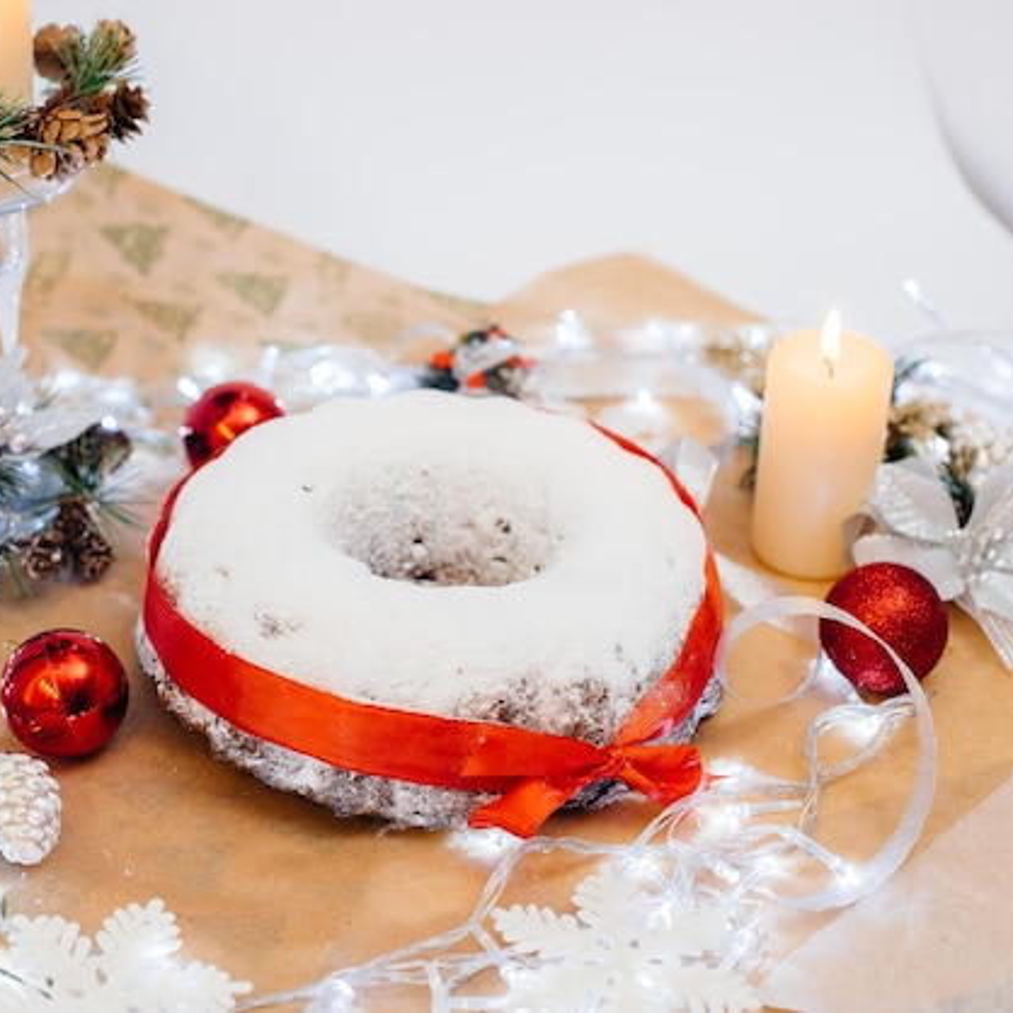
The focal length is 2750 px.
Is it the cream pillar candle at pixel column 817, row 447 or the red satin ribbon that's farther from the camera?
cream pillar candle

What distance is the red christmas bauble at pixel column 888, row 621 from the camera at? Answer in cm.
130

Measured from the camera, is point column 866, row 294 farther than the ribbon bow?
Yes

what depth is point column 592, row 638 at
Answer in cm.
121

